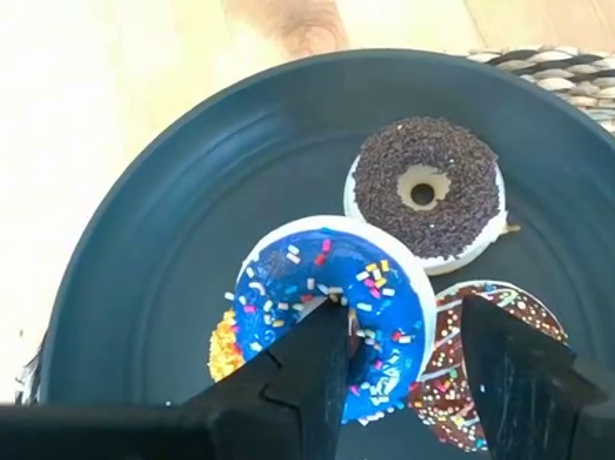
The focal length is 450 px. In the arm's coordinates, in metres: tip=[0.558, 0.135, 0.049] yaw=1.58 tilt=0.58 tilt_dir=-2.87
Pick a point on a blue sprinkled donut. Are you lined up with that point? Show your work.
Blue sprinkled donut: pixel (327, 256)
Where the gripper would land: (410, 321)
Error right in the picture ≈ -0.015 m
Error up in the picture ≈ 0.013 m
Picture right, in the arm's axes = (cos(yaw), sin(yaw)) = (cos(1.58), sin(1.58)) = (-0.009, 1.000)
Picture up, in the arm's axes = (-sin(yaw), cos(yaw)) = (-1.000, -0.009)
Move = error right * picture right + error up * picture up = -0.015 * (-0.009, 1.000) + 0.013 * (-1.000, -0.009) = (-0.013, -0.015) m
Target = tip + move = (0.558, 0.135) + (-0.013, -0.015) = (0.545, 0.120) m
Distance to move = sqrt((-0.013)^2 + (-0.015)^2) = 0.01985 m
Lined up (within 0.02 m)? 0.01985 < 0.02, so yes
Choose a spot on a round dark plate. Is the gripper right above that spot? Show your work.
Round dark plate: pixel (240, 171)
Where the gripper would land: (410, 321)
Error right in the picture ≈ -0.059 m
Error up in the picture ≈ 0.053 m
Picture right, in the arm's axes = (cos(yaw), sin(yaw)) = (cos(1.58), sin(1.58)) = (-0.009, 1.000)
Picture up, in the arm's axes = (-sin(yaw), cos(yaw)) = (-1.000, -0.009)
Move = error right * picture right + error up * picture up = -0.059 * (-0.009, 1.000) + 0.053 * (-1.000, -0.009) = (-0.052, -0.059) m
Target = tip + move = (0.558, 0.135) + (-0.052, -0.059) = (0.506, 0.076) m
Distance to move = sqrt((-0.052)^2 + (-0.059)^2) = 0.079 m
Lined up (within 0.02 m)? 0.079 >= 0.02, so no
